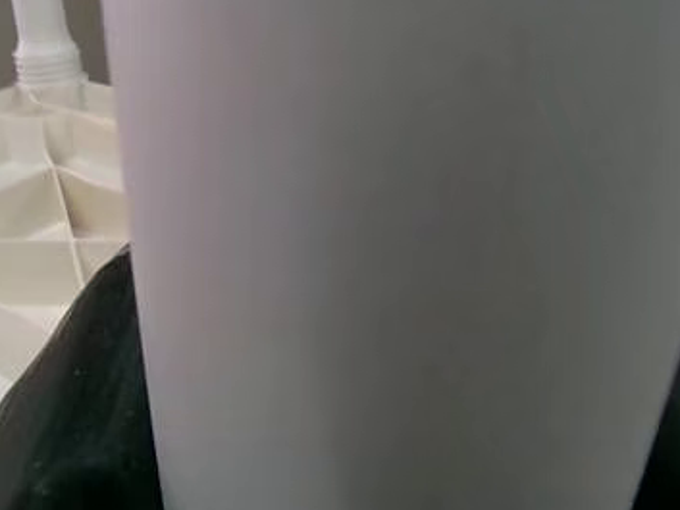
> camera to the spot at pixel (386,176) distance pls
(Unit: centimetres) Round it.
5 cm
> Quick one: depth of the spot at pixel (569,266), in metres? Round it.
0.06 m
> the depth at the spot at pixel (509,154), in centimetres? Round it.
5 cm
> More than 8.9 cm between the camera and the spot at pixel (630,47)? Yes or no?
no
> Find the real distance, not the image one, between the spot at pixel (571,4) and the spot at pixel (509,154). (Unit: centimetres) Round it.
1 cm
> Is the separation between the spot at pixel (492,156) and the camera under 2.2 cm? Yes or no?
no
